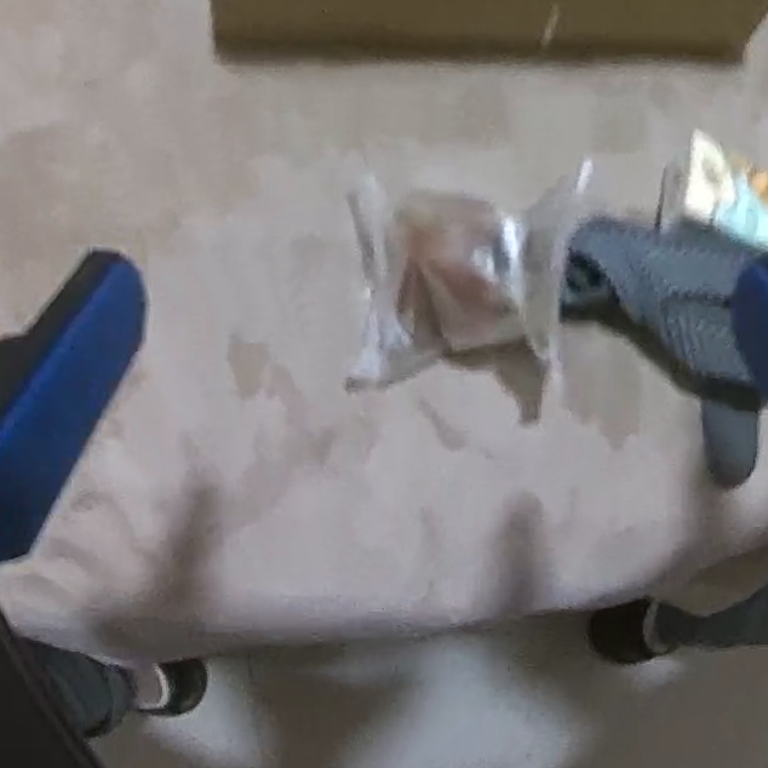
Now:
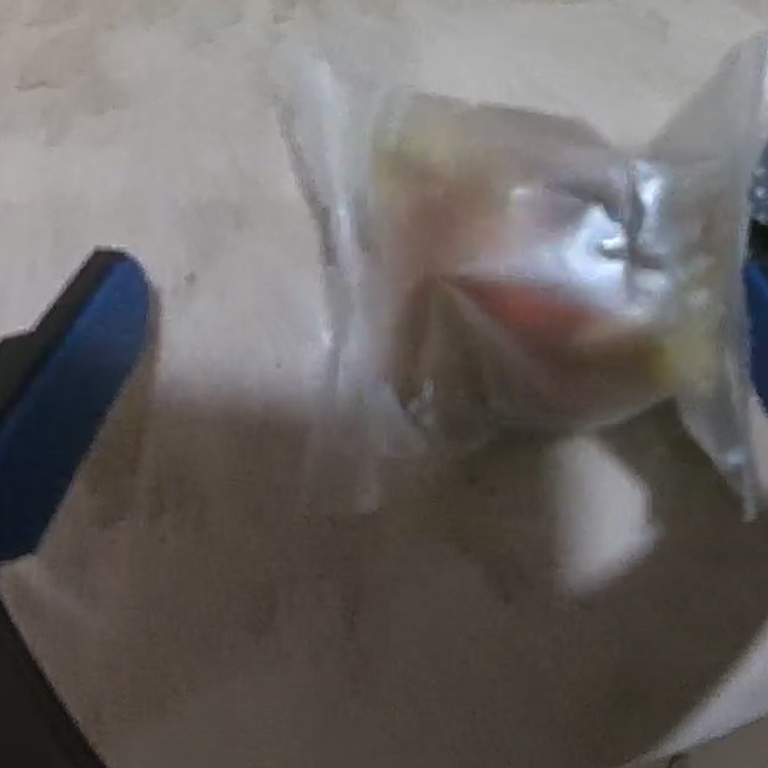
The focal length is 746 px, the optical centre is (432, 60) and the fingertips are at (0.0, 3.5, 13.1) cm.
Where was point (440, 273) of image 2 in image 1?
[420, 259]
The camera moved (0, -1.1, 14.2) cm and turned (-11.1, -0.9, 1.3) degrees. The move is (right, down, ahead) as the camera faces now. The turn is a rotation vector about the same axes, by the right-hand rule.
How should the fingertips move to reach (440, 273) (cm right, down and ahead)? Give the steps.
In image 1: (420, 259)
Lens distortion: small
Without the rotation = (420, 259) rotated by (11.1, 0.9, -1.3) degrees = (435, 110)
Disparity in y = 110 - 273 = -163 px
Pixels from centre = 110 - 60 = 50 px
Depth = (focal length * move down - pixels from centre * move ahead) / disparity = (746 * (-1.1) - 50 * 14.2) / (-163) = (-820.6 - 710) / (-163) = -1530.6 / (-163) = 9.4 cm
Right of the camera = (x - centre x) * depth / focal length = (440 - 432) * 9.4 / 746 = 0.1 cm
Down from the camera = (y - centre y) * depth / focal length = (273 - 60) * 9.4 / 746 = 2.7 cm
Offset = (right, down, depth) - fingertips = (0.1, 2.7, 9.4) - (0.0, 3.5, 13.1) = (0.1, -0.8, -3.7) cm
Between the fingers? maybe
